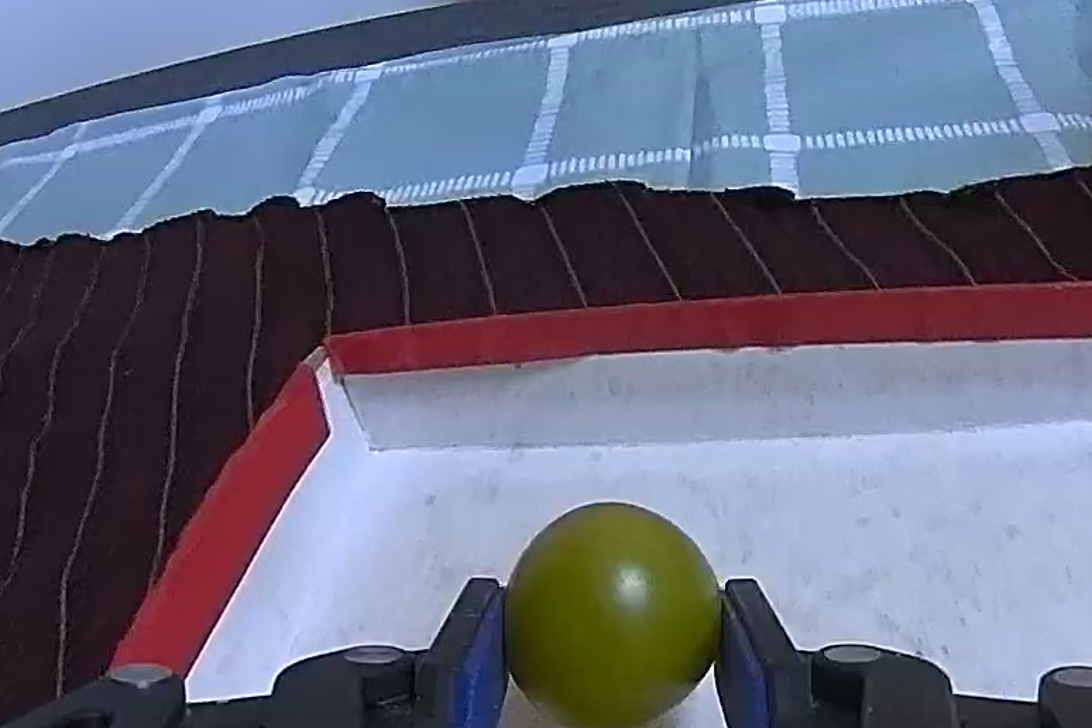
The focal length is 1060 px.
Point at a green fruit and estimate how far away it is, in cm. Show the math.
Pixel: (608, 600)
Endpoints: (536, 703), (681, 532)
Span in the image = √((681 - 536)² + (703 - 532)²) = 224 px
True span ≈ 3.1 cm
Distance = focal length × true span / span in the image = 1060 × 3.1 / 224 = 14.7 cm
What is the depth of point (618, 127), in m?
0.389
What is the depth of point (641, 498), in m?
0.229
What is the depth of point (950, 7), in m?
0.413
